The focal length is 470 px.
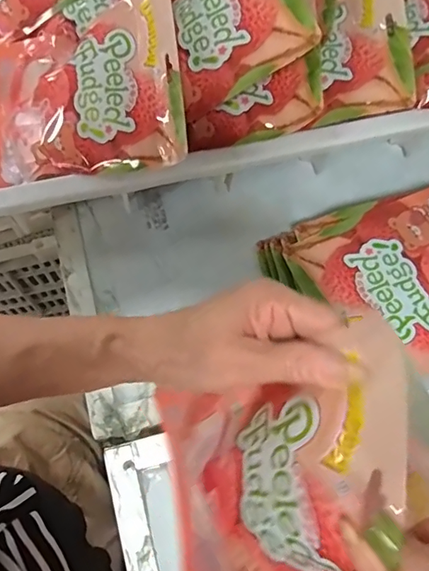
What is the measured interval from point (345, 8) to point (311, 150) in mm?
129

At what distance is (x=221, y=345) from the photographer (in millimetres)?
240

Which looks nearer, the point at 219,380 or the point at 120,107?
the point at 219,380

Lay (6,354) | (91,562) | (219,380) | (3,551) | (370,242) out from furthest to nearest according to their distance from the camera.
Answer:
(370,242) → (91,562) → (3,551) → (6,354) → (219,380)

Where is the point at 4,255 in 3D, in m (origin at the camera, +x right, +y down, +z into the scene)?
(-0.309, -0.040, 0.669)

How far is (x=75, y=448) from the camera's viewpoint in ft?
1.623

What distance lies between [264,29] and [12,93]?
24.8 centimetres

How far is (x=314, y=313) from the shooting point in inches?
9.31

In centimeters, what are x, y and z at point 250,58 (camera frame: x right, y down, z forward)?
(2.6, -18.1, 40.1)

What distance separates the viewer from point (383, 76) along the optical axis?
0.426 m

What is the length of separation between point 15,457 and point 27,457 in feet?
0.039

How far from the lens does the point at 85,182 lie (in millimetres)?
418

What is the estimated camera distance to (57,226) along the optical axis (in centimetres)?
47.7

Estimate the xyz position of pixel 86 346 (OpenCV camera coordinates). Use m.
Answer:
(-0.075, 0.036, 0.264)

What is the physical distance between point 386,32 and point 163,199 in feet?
0.807

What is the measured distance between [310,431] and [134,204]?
0.334 metres

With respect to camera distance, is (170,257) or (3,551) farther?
(170,257)

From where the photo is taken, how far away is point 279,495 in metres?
0.222

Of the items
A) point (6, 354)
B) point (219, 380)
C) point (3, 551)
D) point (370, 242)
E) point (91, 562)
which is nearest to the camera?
point (219, 380)

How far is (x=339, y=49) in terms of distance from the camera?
0.443 m

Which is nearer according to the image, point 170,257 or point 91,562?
point 91,562

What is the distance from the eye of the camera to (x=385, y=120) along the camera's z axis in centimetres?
47.0

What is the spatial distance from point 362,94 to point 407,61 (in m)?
0.044
